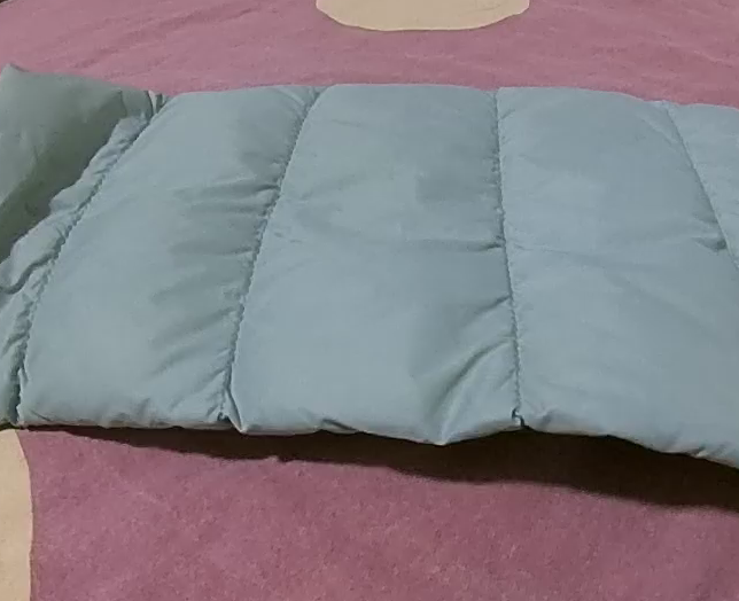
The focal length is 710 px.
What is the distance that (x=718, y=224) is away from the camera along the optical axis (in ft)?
0.52

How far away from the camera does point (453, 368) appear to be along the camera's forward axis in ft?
0.42

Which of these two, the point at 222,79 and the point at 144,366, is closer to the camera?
the point at 144,366

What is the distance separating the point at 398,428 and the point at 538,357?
0.097 feet

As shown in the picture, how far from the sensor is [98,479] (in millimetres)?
130

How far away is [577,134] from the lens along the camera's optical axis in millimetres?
189

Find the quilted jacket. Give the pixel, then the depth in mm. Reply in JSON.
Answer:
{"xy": [503, 275], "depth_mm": 147}

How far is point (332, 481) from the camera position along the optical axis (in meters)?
0.12

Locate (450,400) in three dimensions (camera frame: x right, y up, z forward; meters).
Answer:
(0.014, -0.018, 0.124)

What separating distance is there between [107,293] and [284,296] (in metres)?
0.04

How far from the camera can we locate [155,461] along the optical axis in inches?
5.19

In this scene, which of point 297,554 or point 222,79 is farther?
point 222,79

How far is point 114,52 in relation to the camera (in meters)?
0.33

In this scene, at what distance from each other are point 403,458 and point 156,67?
0.24m

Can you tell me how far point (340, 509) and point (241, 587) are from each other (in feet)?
0.07

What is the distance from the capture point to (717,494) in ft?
0.38

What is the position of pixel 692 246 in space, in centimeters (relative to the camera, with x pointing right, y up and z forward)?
(7.3, 1.5, 15.0)

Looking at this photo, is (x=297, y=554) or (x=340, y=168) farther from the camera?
(x=340, y=168)
